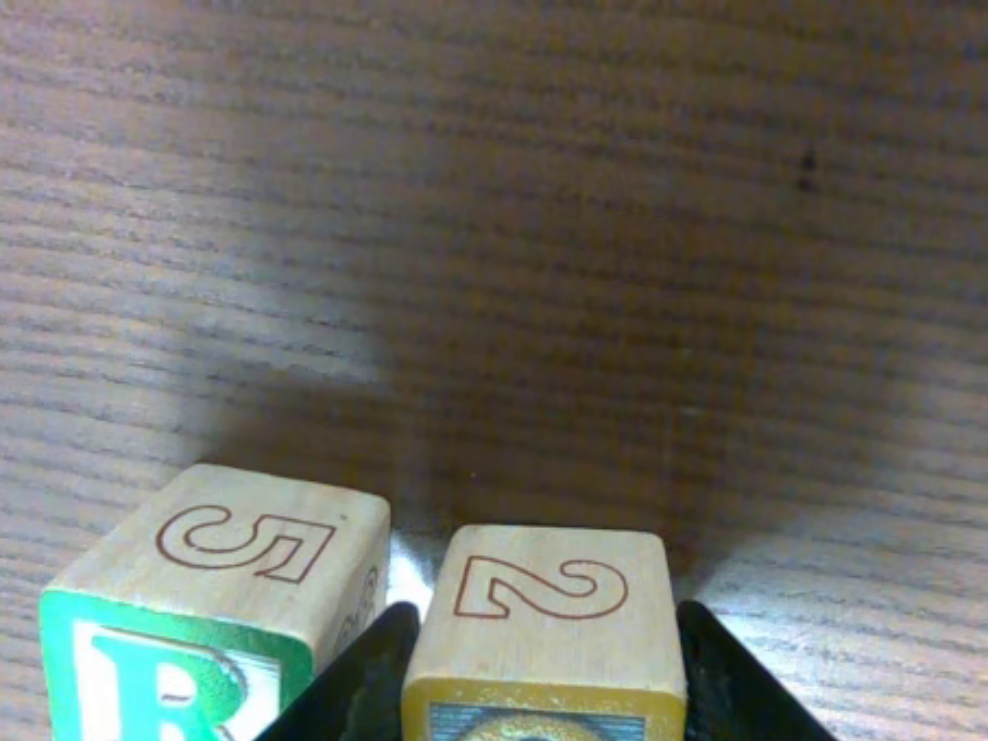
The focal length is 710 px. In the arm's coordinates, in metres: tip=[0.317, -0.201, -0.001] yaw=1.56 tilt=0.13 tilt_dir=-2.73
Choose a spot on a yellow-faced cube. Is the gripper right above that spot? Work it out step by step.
Yellow-faced cube: at (544, 694)
Spot straight below the gripper: (530, 643)
Gap right in the image ≈ 0.003 m
Gap up in the image ≈ 0.012 m (measured parallel to the ground, though from here the point appears below the landing spot)
Image right, in the arm's axes = (cos(yaw), sin(yaw)) = (cos(1.56), sin(1.56)) = (0.011, 1.000)
Image up, in the arm's axes = (-sin(yaw), cos(yaw)) = (-1.000, 0.011)
Move = gap right × image right + gap up × image up = 0.003 × (0.011, 1.000) + 0.012 × (-1.000, 0.011) = (-0.012, 0.003) m
Target = tip + move = (0.317, -0.201) + (-0.012, 0.003) = (0.305, -0.198) m
Distance to move = √((-0.012)² + 0.003²) = 0.012 m
Lined up (within 0.02 m)? 0.012 < 0.02, so yes
